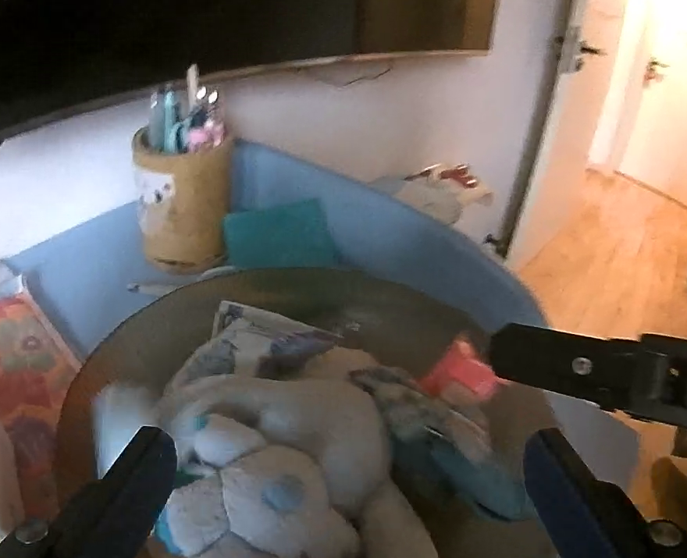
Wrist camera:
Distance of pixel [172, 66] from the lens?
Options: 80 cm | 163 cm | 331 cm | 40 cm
40 cm
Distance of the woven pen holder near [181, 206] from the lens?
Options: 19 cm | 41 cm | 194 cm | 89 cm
41 cm
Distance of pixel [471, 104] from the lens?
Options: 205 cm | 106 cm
106 cm
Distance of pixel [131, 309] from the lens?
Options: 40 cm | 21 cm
40 cm
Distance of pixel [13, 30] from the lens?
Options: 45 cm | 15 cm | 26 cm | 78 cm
26 cm
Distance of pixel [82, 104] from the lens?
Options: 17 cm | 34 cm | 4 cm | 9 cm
34 cm
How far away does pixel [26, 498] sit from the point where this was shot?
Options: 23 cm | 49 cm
23 cm
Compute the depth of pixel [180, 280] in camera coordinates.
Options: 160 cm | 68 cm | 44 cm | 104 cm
44 cm
